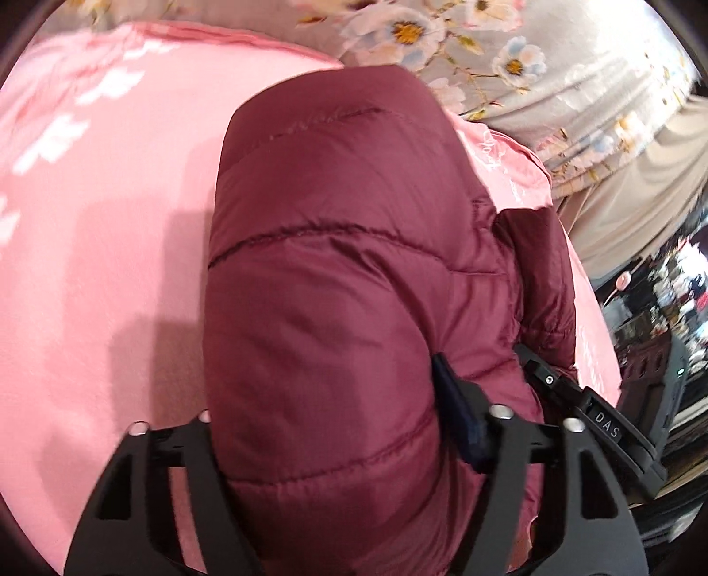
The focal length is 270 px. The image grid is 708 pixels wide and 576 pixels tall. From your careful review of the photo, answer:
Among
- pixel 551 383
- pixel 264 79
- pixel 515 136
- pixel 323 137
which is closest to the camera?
pixel 323 137

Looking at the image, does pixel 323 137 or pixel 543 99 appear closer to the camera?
pixel 323 137

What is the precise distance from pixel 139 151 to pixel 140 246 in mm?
116

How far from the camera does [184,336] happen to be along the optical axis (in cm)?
12.0

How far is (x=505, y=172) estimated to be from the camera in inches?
23.19

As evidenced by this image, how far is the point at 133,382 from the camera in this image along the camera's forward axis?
9.4 centimetres

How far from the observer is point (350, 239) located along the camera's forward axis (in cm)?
7.8

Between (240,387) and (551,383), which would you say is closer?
(240,387)

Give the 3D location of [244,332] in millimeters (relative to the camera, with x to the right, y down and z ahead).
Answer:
(-30, 13, 71)

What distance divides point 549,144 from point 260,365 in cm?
98.4

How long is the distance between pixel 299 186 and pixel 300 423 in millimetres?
69

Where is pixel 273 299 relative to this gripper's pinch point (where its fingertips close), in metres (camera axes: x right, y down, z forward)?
(-0.022, -0.031, -0.059)

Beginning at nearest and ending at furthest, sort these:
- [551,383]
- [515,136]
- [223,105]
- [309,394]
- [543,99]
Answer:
[309,394]
[551,383]
[223,105]
[543,99]
[515,136]

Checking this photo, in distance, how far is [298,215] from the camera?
78mm

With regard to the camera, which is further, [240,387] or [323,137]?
[323,137]

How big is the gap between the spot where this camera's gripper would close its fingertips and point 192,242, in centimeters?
12.1

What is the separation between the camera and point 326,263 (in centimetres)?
7.5

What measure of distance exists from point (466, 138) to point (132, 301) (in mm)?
711

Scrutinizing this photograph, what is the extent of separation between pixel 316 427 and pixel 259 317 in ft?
0.11

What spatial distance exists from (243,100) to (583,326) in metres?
0.63

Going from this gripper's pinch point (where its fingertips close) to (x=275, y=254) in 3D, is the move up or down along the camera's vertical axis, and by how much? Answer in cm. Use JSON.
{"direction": "up", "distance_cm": 4.4}

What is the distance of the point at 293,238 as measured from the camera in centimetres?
7.7

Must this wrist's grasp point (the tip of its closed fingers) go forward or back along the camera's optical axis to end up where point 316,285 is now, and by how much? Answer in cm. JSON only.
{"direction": "back", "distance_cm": 5.8}

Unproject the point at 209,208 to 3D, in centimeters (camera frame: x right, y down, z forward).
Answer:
(-10.2, -5.5, 16.6)

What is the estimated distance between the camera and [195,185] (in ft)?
0.56

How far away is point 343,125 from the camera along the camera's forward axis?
9.1cm

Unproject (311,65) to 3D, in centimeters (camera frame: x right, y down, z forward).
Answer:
(-7.2, -37.3, 34.4)
